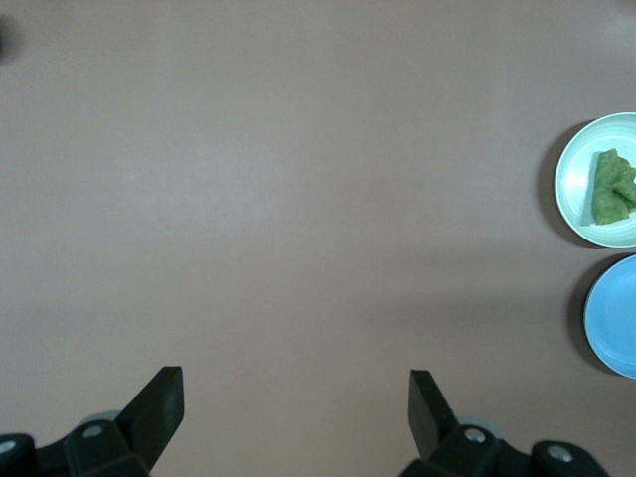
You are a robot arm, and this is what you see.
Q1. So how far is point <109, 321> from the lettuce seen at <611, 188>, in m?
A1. About 0.808 m, straight-line.

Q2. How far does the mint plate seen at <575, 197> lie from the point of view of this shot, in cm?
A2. 58.3 cm.

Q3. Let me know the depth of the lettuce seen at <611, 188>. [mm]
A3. Roughly 576 mm from the viewpoint.

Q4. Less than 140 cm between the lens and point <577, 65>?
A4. Yes.

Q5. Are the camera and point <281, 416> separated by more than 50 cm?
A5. Yes.

